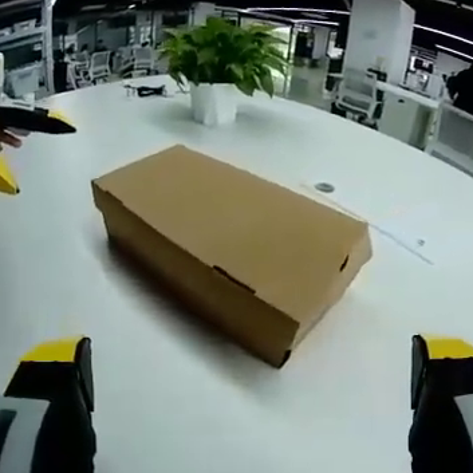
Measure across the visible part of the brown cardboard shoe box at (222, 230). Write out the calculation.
True size ≈ 16.5 cm
Edges: (176, 293), (262, 178)
Size in the image = sqrt((262 - 176)^2 + (293 - 178)^2) = 144 px
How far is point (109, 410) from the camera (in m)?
0.184
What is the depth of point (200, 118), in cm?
81.5
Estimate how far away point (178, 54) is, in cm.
70.2
